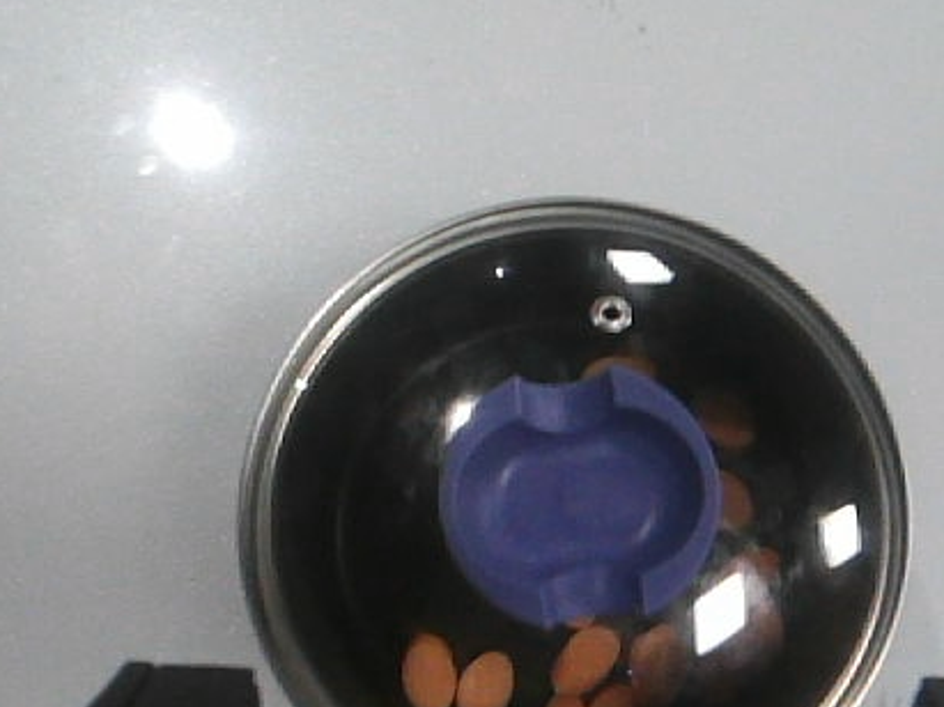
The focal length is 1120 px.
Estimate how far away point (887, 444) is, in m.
0.291
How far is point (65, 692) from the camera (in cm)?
36.5
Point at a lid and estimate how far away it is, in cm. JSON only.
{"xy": [573, 540], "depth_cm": 24.2}
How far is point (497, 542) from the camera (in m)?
0.238
